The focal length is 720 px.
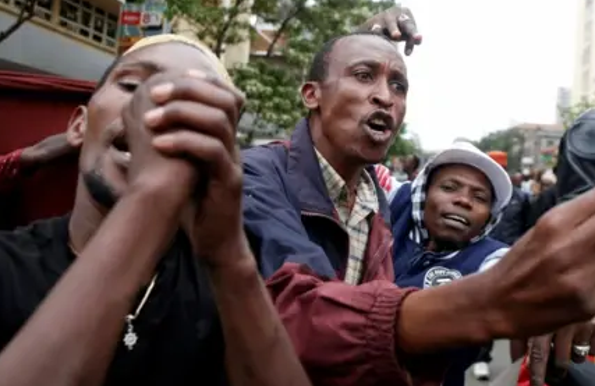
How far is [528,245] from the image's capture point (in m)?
0.78

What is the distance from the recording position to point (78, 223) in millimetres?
1522

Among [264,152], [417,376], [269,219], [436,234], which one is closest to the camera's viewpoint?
[417,376]

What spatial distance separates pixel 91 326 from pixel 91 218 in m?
0.68

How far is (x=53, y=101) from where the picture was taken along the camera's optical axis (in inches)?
118

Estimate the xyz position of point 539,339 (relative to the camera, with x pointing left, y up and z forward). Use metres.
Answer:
(-0.39, -0.23, 1.16)

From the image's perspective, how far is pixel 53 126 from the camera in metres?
3.01

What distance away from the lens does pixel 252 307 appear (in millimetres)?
1024

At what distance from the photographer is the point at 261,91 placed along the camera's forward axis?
56.3 feet

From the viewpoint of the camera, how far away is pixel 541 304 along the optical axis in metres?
0.80

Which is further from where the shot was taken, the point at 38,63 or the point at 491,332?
the point at 38,63

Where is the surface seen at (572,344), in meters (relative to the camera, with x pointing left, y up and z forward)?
(-0.45, -0.25, 1.20)

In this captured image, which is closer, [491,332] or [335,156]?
[491,332]

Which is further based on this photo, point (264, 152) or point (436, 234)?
point (436, 234)

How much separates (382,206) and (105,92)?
86 cm

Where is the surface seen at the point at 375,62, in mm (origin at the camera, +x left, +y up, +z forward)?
(-221, 371, 2042)

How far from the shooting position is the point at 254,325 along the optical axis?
3.36 feet

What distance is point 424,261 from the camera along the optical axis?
8.72 ft

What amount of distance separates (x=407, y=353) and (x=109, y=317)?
1.28 feet

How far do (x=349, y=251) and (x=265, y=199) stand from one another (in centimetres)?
29

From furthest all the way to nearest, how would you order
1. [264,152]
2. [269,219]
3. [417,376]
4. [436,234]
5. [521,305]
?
[436,234]
[264,152]
[269,219]
[417,376]
[521,305]

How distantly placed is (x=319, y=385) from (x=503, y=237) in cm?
626

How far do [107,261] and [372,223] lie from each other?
1.08 meters
